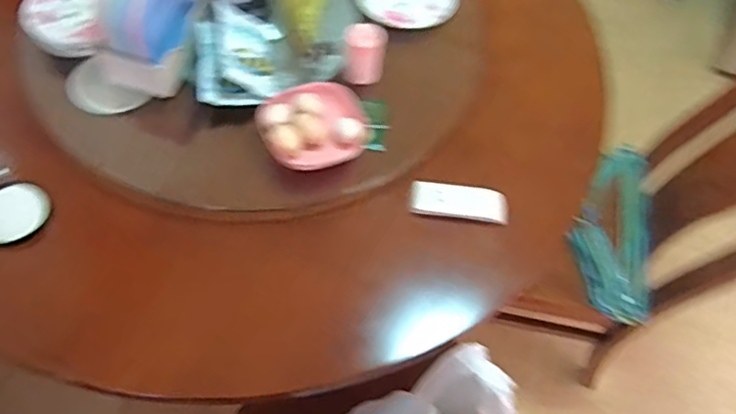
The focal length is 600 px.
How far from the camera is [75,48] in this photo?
3.141ft

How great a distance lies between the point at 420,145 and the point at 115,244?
1.528 ft

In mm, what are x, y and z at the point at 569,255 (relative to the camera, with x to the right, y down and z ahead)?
(404, 102, 1228)

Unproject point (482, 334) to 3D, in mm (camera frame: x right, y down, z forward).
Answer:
(307, 346, 1609)

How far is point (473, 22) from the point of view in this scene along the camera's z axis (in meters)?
1.089

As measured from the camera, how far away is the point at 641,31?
248.0 centimetres

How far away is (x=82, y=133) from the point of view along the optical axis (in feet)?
3.119

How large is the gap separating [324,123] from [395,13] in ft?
0.882

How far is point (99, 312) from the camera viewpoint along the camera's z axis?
844mm

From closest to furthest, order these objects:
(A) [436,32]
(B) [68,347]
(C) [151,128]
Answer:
1. (B) [68,347]
2. (C) [151,128]
3. (A) [436,32]

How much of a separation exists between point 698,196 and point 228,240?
0.876 metres

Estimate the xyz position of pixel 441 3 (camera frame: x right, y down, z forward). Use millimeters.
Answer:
(124, -347, 1096)

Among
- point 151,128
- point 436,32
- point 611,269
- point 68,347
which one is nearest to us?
point 68,347

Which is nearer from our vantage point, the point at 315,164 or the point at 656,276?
the point at 315,164

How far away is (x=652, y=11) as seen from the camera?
2.431 metres

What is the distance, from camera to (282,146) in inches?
34.62

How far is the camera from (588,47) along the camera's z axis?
1.119m

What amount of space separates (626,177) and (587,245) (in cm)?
21.6

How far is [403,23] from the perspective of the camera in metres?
1.061

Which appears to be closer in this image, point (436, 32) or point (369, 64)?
point (369, 64)

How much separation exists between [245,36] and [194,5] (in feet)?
0.288

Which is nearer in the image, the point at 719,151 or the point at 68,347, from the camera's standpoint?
the point at 68,347

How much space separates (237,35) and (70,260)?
16.82 inches
